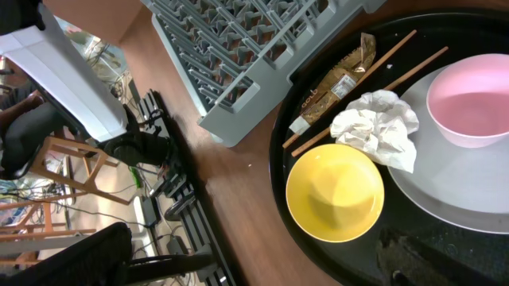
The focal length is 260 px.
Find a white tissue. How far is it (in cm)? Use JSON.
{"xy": [371, 127], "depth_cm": 30.1}
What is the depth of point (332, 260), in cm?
33.8
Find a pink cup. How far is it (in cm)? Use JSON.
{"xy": [467, 100], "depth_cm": 27.0}
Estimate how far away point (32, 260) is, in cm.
215.4
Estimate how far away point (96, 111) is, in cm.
38.0
